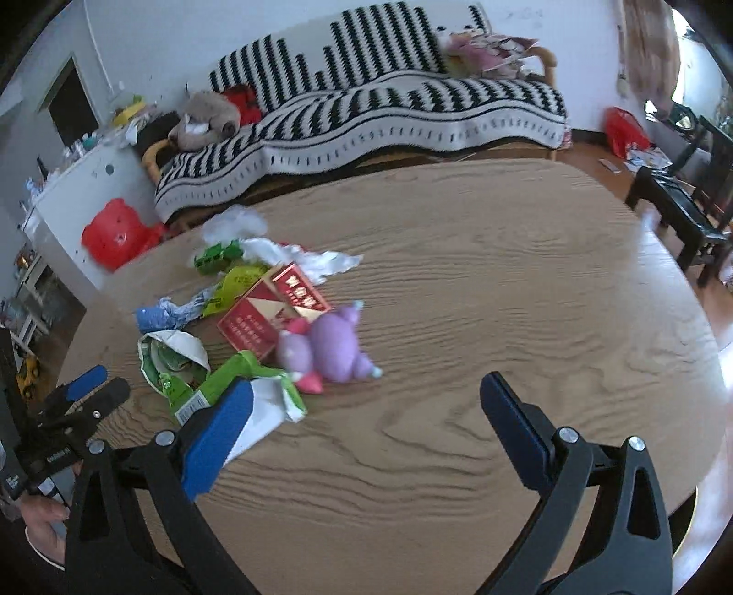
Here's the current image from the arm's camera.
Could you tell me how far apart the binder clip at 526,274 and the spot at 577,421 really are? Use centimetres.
This image doesn't seem to have a binder clip in it.
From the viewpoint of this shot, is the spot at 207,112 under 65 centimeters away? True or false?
false
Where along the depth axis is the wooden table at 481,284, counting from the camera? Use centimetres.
24.7 centimeters
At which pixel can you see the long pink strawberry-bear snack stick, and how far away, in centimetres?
I can't tell, because I don't see any long pink strawberry-bear snack stick.
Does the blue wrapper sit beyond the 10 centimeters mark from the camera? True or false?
true
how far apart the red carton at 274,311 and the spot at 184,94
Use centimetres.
180.5 centimeters
